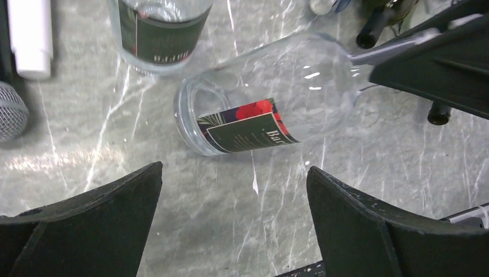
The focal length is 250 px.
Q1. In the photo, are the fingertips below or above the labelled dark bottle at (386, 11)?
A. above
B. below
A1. B

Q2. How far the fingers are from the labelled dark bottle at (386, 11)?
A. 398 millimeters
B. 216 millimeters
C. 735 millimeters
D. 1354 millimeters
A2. A

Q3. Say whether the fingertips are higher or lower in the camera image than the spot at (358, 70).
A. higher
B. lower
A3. B

